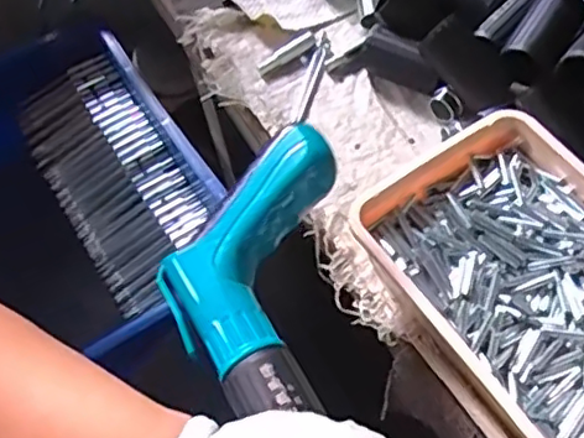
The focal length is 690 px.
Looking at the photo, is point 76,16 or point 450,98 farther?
point 76,16

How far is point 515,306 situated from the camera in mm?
394

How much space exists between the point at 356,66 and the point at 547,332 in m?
0.240

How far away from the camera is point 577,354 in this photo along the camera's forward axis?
38.0 centimetres

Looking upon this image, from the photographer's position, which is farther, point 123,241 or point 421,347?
point 123,241

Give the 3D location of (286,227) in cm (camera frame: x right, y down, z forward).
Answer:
(-0.3, 0.4, 36.0)

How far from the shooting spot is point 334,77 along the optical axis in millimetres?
516

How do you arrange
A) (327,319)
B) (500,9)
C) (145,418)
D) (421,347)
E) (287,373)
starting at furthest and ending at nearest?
(327,319), (500,9), (421,347), (287,373), (145,418)

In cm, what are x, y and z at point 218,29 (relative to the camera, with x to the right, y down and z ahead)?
(-5.7, -14.8, 54.3)

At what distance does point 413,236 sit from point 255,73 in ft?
0.631

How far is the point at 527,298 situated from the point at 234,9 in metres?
0.325

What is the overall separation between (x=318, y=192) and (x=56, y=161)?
551mm

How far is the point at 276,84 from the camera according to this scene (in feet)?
1.707

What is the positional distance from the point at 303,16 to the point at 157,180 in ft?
1.039

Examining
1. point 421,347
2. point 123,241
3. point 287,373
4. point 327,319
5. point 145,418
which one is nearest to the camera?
point 145,418

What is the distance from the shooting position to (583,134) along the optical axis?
0.419 m

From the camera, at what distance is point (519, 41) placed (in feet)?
1.391

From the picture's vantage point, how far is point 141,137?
0.806 metres

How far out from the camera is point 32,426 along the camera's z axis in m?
0.269

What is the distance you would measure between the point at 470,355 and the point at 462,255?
6.1cm

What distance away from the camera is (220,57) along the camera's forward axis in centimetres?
53.4

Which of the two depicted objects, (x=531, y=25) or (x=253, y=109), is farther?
(x=253, y=109)

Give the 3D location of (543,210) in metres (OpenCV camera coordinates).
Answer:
(0.155, -0.005, 0.417)
